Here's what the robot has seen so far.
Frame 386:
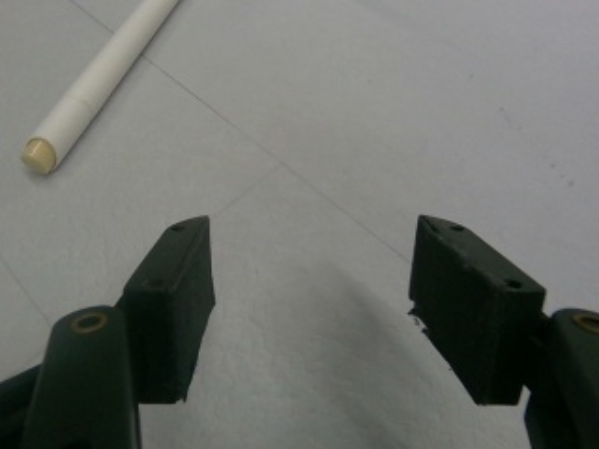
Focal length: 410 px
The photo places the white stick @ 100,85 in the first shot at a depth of fifteen centimetres.
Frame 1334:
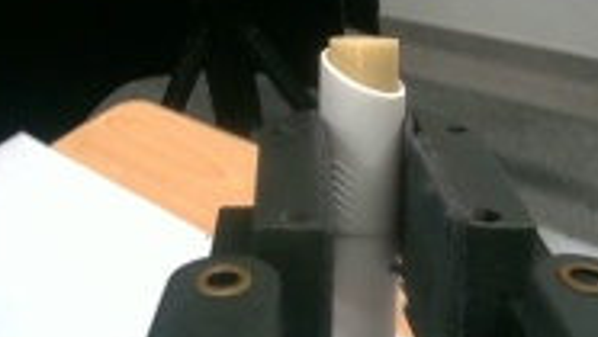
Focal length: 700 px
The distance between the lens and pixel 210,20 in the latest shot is one hundred thirty-three centimetres.
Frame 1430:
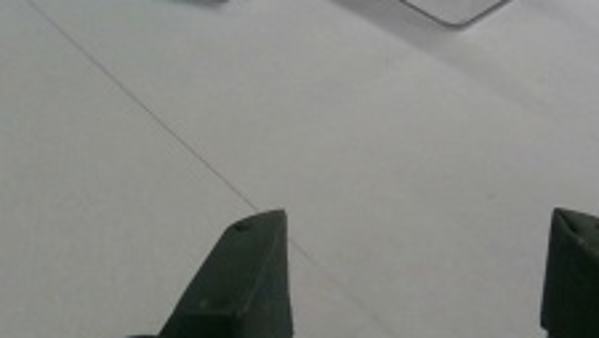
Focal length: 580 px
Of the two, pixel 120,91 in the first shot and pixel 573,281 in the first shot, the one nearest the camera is pixel 573,281 in the first shot.
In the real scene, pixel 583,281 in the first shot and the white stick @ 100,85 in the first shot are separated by nineteen centimetres, point to point.
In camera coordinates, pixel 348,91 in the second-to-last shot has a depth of ten centimetres.
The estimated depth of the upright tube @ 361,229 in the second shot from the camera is ten centimetres.
